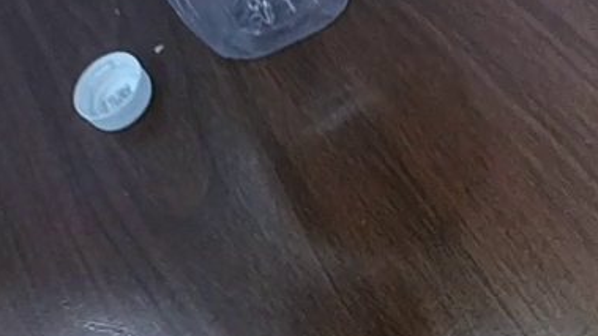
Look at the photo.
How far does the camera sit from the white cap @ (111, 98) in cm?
20.4 cm

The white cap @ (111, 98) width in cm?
3.0 cm

